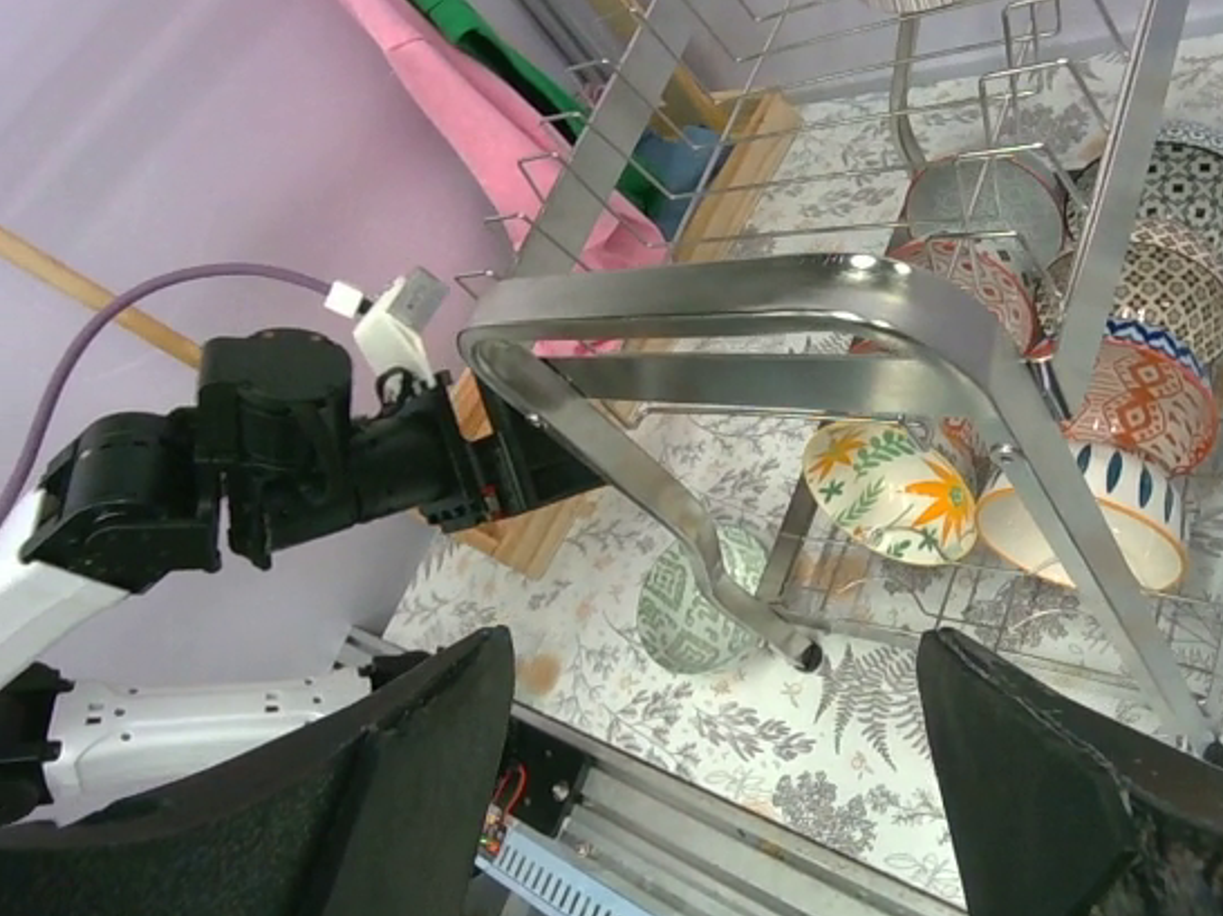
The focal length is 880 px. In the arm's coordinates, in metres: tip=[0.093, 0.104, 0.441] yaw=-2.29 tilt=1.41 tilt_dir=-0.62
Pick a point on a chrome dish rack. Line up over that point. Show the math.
Chrome dish rack: at (950, 363)
Where the gripper would land: (1152, 853)
Offset right in the image ≈ 0.033 m (measured in the arm's xy plane; from this camera angle, the point appears left of the landing spot)
Offset up in the image ≈ 0.070 m
Image right, in the arm's axes = (cos(yaw), sin(yaw)) = (cos(-2.29), sin(-2.29)) = (-0.659, -0.752)
Image up, in the arm's axes = (-sin(yaw), cos(yaw)) = (0.752, -0.659)
Move = offset right × image right + offset up × image up = 0.033 × (-0.659, -0.752) + 0.070 × (0.752, -0.659) = (0.031, -0.071) m
New position = tip + move = (0.093, 0.104) + (0.031, -0.071) = (0.124, 0.033) m
Distance to move = √(0.031² + (-0.071)²) = 0.077 m
Lined up before the move (within 0.02 m)? 0.077 ≥ 0.02, so no
